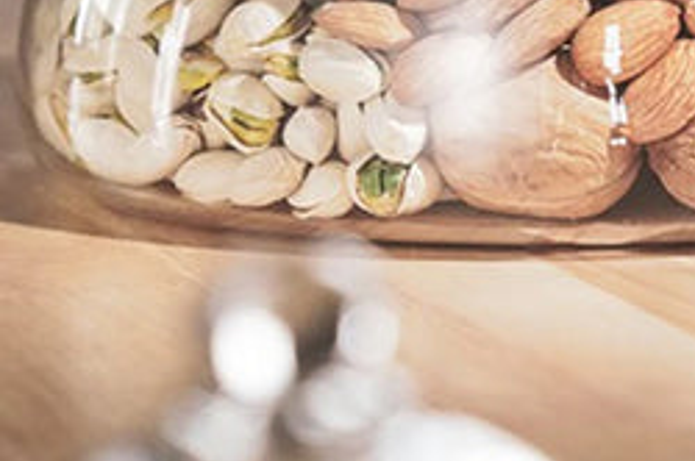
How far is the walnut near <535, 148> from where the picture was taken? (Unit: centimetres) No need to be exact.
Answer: 66
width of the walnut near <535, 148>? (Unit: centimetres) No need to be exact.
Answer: 3
